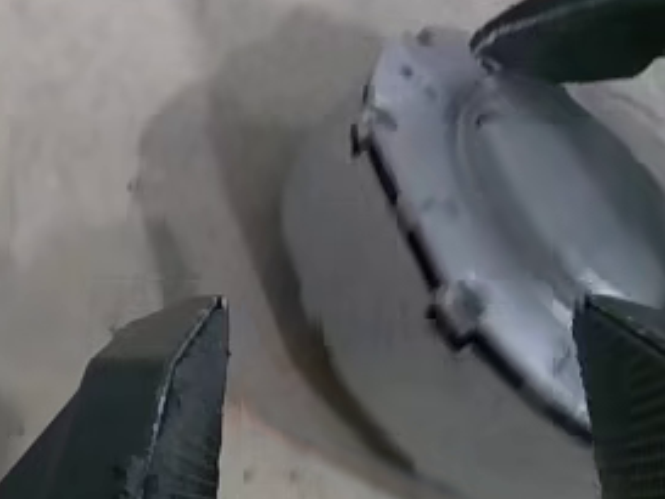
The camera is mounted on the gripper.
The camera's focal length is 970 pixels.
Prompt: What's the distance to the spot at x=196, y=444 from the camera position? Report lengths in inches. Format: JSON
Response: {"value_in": 3.4}

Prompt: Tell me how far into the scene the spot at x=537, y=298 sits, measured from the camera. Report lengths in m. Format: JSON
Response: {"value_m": 0.150}

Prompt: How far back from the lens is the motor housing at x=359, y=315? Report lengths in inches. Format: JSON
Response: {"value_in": 6.2}

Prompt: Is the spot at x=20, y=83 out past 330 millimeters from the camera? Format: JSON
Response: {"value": false}

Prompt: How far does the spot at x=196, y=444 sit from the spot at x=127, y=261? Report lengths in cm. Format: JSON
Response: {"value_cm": 7.4}

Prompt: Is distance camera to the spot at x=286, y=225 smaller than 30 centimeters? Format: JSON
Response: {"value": true}

